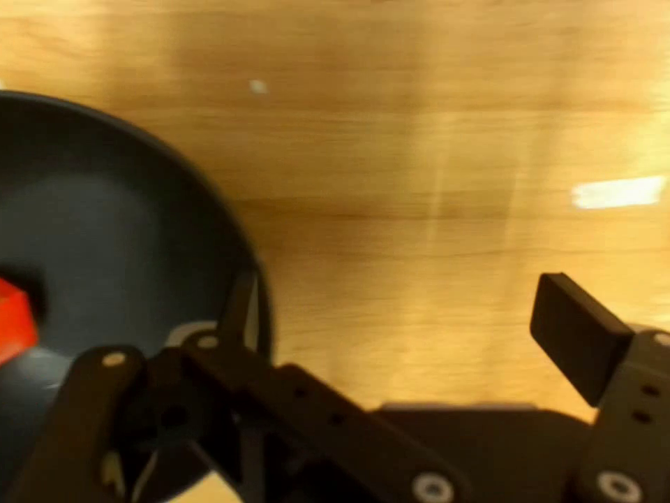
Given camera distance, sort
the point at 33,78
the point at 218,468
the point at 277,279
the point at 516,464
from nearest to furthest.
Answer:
the point at 516,464 → the point at 218,468 → the point at 33,78 → the point at 277,279

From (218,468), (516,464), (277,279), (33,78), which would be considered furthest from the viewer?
(277,279)

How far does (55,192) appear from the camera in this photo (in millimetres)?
214

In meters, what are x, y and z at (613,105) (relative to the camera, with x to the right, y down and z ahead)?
(0.124, -0.065, 0.237)

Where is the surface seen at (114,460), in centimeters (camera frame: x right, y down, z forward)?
(-3.5, 3.4, 8.0)

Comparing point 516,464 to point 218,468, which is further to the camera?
point 218,468

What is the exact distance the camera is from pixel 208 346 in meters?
0.11

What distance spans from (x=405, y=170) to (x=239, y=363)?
0.15m

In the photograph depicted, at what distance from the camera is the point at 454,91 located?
0.23 m

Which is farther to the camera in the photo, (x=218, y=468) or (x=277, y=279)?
(x=277, y=279)

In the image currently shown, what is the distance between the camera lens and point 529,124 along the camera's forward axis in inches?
9.23

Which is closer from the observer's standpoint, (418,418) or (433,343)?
(418,418)

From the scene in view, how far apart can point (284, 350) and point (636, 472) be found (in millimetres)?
201

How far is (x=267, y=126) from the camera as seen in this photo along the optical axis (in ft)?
0.72

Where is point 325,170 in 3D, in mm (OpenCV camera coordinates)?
(-4, -37, 230)

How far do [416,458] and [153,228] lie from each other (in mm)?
181

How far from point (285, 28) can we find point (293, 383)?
0.16 meters

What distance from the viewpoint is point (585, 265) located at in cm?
26.4

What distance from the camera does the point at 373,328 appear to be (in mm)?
263

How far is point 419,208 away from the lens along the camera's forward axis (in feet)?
0.80

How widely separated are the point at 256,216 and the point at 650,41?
187 millimetres

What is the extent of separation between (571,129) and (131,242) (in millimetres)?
204

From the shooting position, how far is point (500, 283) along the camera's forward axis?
26.3cm
